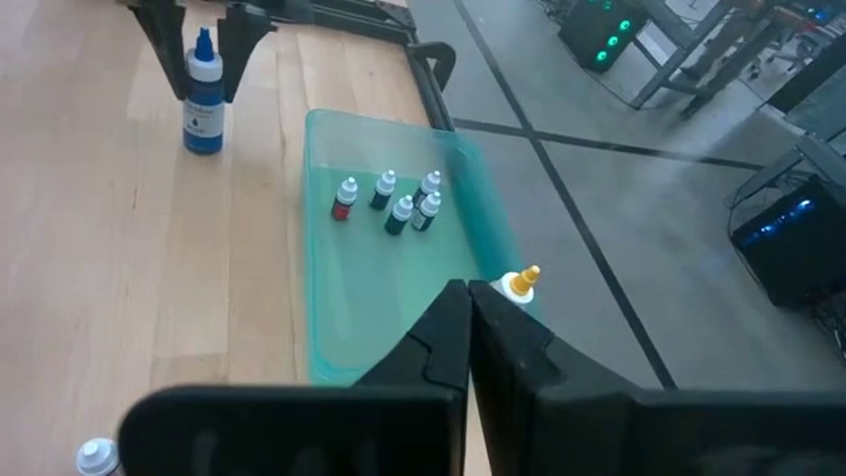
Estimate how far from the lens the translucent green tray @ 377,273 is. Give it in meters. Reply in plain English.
The camera sees the translucent green tray @ 377,273 at a depth of 0.398 m.

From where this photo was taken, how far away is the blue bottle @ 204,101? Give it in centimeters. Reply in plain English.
From the lens, the blue bottle @ 204,101 is about 36.5 cm away.

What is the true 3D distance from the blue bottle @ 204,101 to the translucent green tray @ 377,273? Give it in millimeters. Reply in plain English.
The distance separating the blue bottle @ 204,101 and the translucent green tray @ 377,273 is roughly 212 mm.

